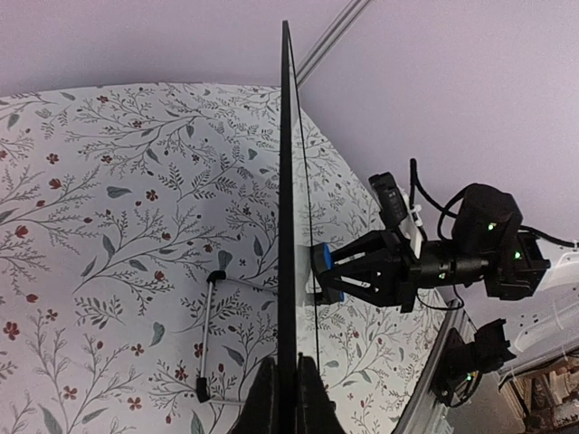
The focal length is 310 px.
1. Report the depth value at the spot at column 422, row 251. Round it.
0.32 meters
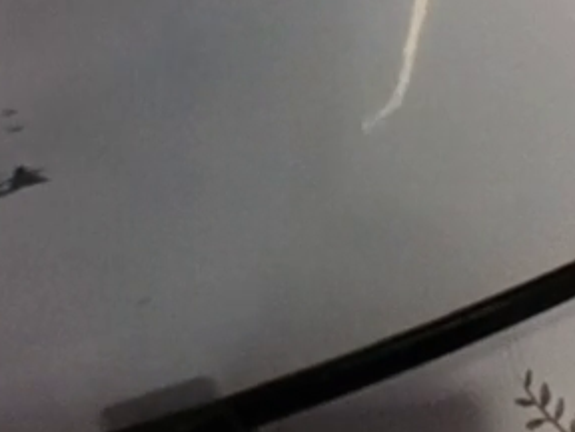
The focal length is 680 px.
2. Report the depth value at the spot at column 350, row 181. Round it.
0.07 meters
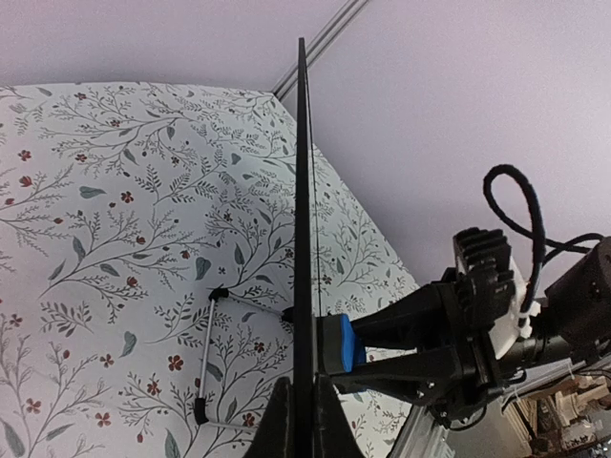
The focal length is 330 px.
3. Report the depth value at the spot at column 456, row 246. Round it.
0.16 meters
